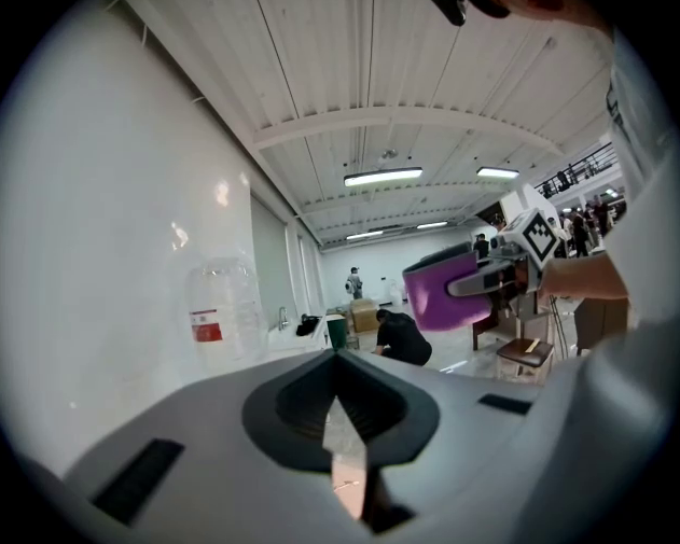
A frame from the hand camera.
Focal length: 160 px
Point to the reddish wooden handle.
Not found.
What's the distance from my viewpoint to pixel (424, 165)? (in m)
2.28
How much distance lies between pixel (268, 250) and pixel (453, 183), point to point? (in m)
3.98
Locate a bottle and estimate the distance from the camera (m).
(222, 308), 0.41 m
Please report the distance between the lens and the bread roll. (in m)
Not in this picture.
